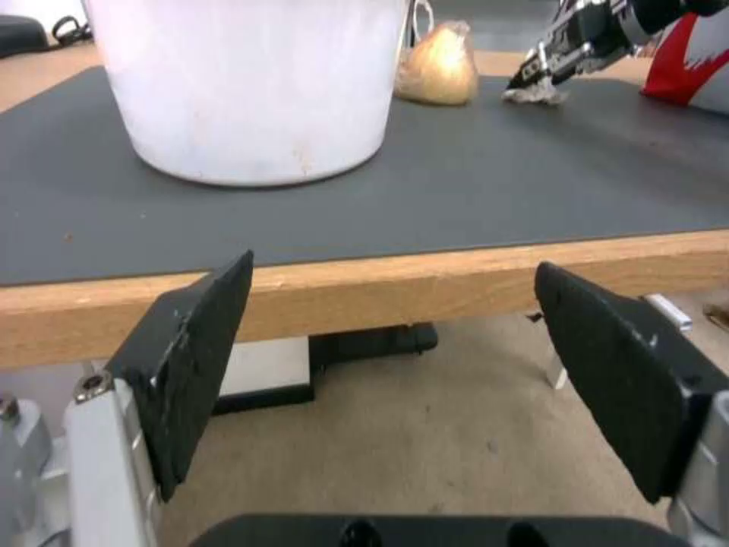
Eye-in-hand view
Depth comparison between the tissue at pixel (535, 94) and pixel (612, 373): which is farther? tissue at pixel (535, 94)
Depth comparison between pixel (360, 483) and pixel (184, 34): which is farther? pixel (360, 483)
Depth comparison between pixel (462, 204) and pixel (307, 309): which is farther? pixel (462, 204)
Depth comparison between pixel (298, 151) and pixel (531, 441): which is farther? pixel (531, 441)
Distance from pixel (184, 34) to the tissue at pixel (535, 94), in centimetres? Leave out the unit. 37.4
How far are pixel (360, 483) and pixel (462, 204) from each other, in centimetres? Leave out the unit. 84.5
